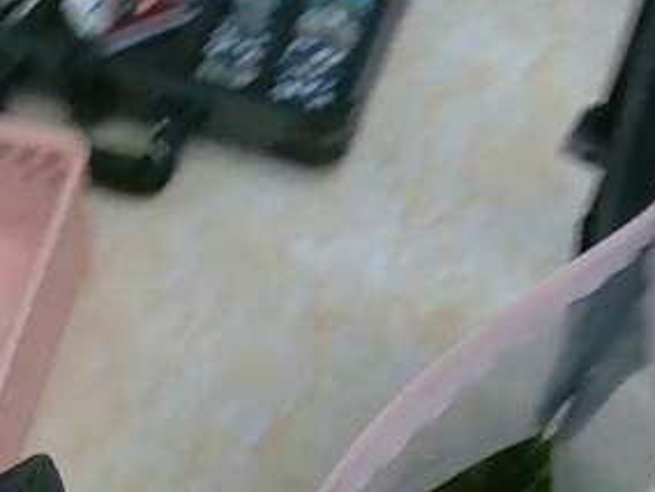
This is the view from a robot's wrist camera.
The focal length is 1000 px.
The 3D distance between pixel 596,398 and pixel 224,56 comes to 46 centimeters.
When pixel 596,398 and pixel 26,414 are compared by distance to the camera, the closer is pixel 596,398.
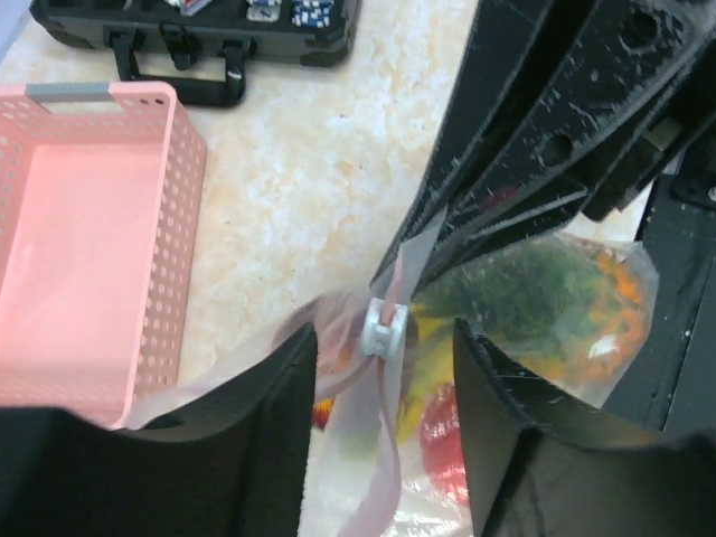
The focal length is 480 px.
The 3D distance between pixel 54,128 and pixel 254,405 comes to 53 centimeters.
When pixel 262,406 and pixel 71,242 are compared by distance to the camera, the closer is pixel 262,406.
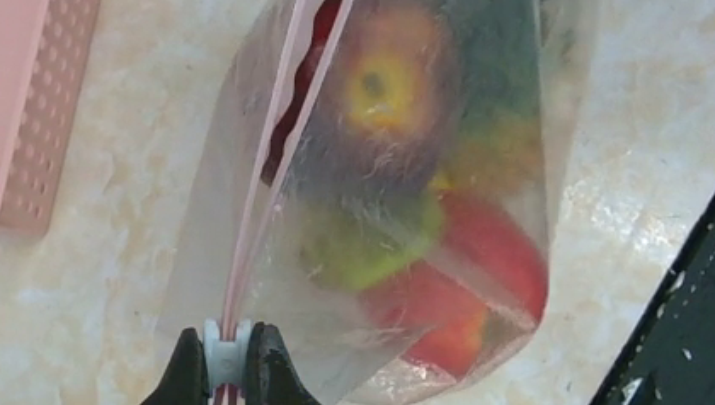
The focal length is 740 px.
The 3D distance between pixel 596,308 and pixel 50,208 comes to 33 centimeters.
